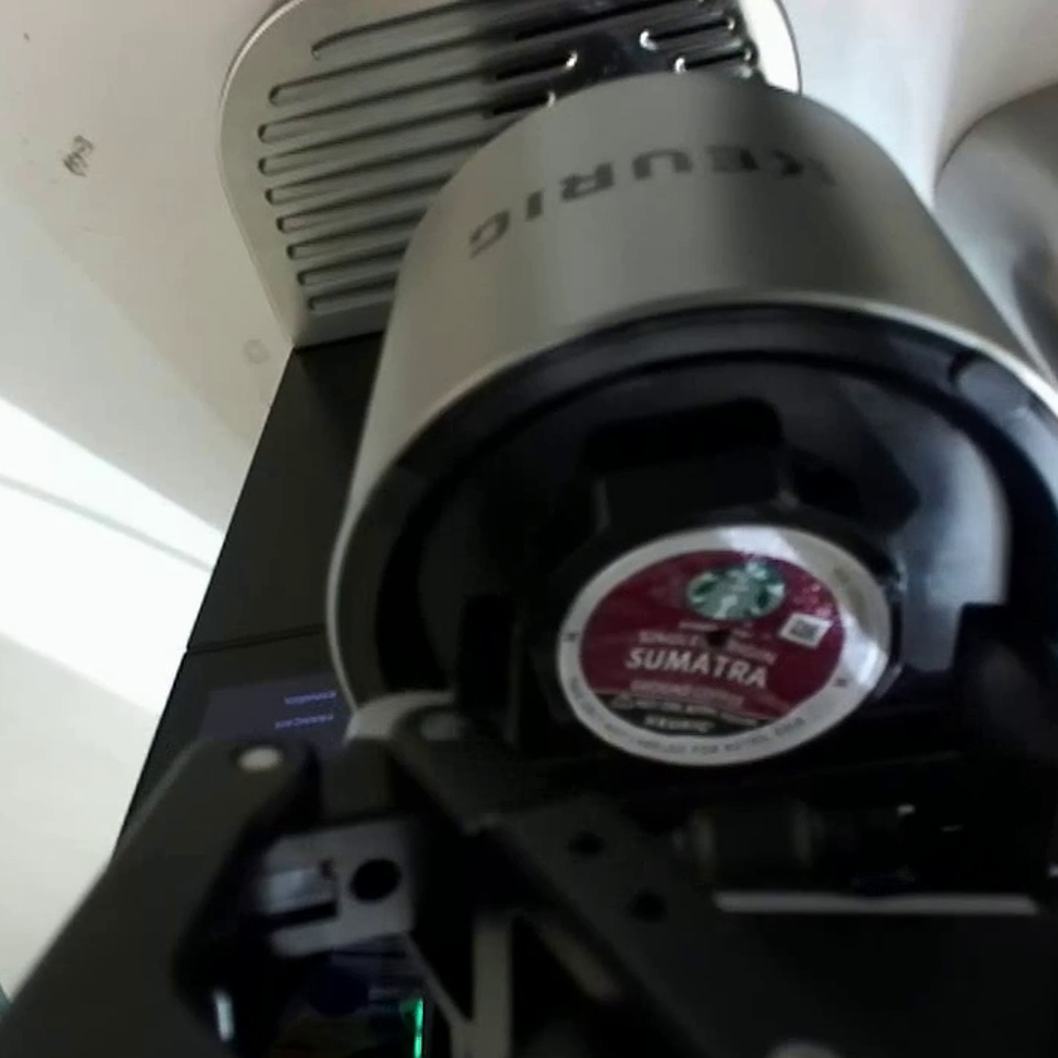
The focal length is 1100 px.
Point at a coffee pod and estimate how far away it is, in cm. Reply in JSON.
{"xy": [710, 673], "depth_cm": 17.3}
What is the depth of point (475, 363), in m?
0.145
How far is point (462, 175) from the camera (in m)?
0.207
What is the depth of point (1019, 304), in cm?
35.0
